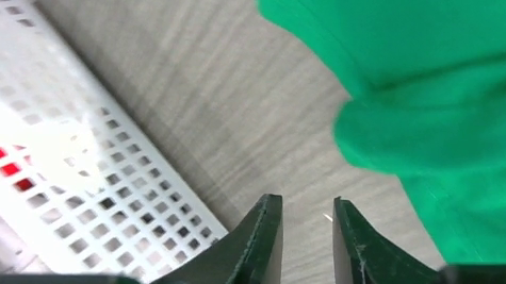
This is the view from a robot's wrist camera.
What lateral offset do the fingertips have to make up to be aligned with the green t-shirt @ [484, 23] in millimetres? Roughly 60 millimeters right for the green t-shirt.
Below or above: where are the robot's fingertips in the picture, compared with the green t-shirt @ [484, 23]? The robot's fingertips appear below the green t-shirt @ [484, 23] in the picture.
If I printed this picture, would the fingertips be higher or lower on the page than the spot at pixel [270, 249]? In the picture, the fingertips appear higher than the spot at pixel [270, 249].
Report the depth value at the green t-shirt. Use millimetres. The depth is 140 millimeters.
